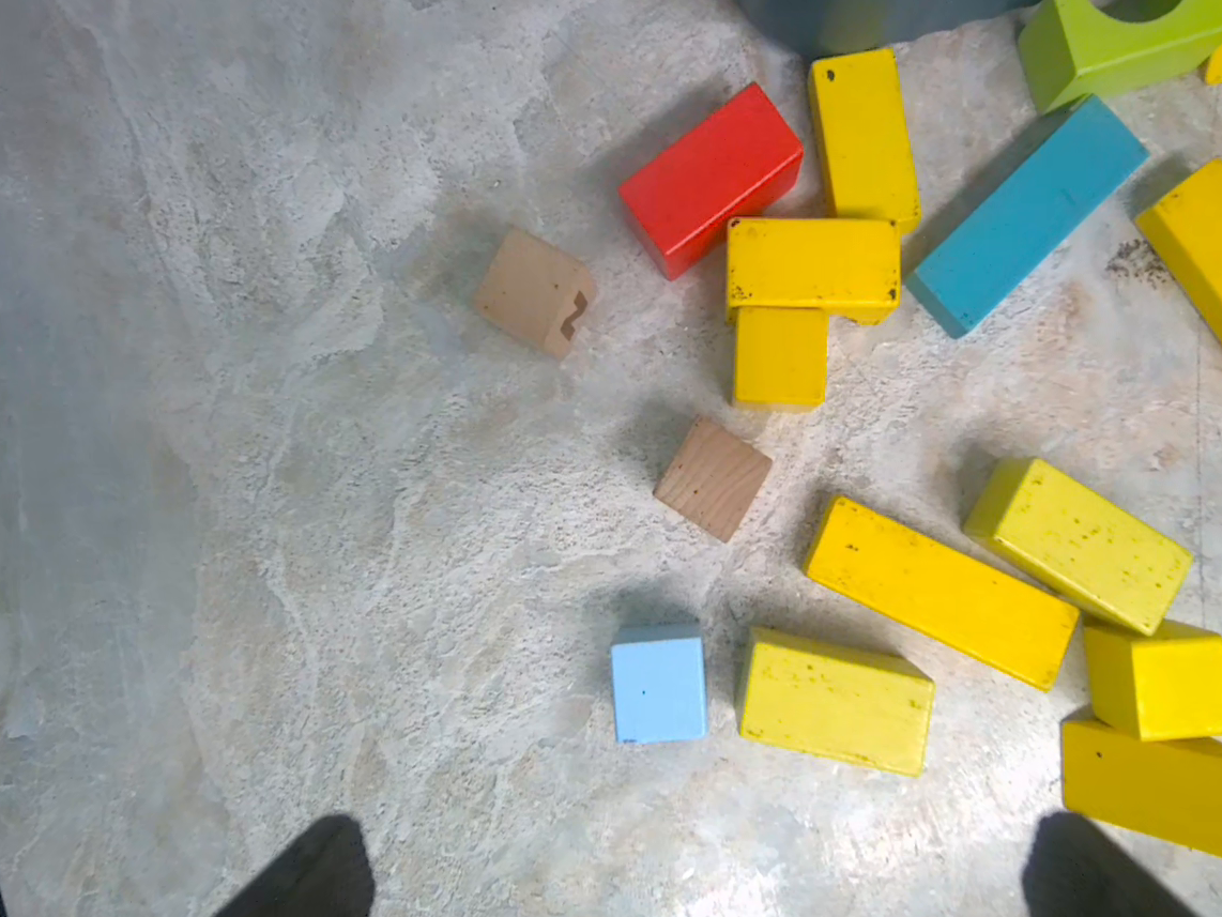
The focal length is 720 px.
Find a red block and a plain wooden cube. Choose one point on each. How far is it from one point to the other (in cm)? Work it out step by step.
Red block: at (727, 171), depth ≈ 23.9 cm
Plain wooden cube: at (534, 296), depth ≈ 23.7 cm
Difference across the image ≈ 7.5 cm
Depth difference = 23.9 - 23.7 = 0.2 cm
Total distance = sqrt(difference across the image^2 + depth difference^2) = sqrt(7.5^2 + 0.2^2) = 7.5 cm
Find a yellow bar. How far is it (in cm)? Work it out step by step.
Location: (891, 568)
Opposite edges: (819, 535), (1065, 651)
Span in the image = sqrt((1065 - 819)^2 + (651 - 535)^2) = 272 px
Actual span ≈ 9.0 cm
Distance = focal length * actual span / span in the image = 720 * 9.0 / 272 = 23.8 cm
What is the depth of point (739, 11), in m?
0.27
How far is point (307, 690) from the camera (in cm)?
25.8
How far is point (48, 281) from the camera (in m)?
0.27
